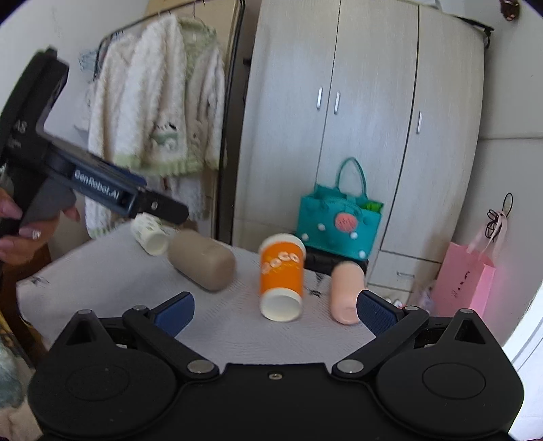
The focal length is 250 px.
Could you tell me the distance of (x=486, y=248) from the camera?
25.08 inches

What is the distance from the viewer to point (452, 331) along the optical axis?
0.201 ft

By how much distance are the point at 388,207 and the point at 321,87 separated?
58.5 centimetres

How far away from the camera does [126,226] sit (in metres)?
0.558

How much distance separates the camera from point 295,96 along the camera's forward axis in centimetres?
93.6

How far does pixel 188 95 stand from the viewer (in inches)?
32.15

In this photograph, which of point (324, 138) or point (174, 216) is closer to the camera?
point (174, 216)

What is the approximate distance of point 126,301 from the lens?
1.118ft

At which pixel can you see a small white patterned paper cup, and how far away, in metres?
[151,234], 0.449 metres

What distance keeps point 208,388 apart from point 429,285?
1.270m

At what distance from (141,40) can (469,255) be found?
137.5 cm

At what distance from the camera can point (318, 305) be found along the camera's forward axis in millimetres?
417

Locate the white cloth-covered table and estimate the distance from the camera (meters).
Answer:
[102,271], 0.390 meters

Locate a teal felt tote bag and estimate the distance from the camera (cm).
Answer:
(339, 224), 87.0 cm

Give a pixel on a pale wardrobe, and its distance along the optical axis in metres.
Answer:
(356,102), 0.886 metres

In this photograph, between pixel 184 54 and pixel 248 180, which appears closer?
pixel 184 54

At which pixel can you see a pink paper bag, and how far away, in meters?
[465, 282], 0.681 meters

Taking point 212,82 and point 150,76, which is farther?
point 212,82

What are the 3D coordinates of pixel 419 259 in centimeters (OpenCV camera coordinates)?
(70.3, 10.8, 107.1)

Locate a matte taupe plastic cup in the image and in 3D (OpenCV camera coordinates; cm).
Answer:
(204, 260), at (-10.7, 3.6, 37.9)

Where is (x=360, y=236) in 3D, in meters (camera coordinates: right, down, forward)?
(0.316, 0.002, 0.888)

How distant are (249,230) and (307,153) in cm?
45.6

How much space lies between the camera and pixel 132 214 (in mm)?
148
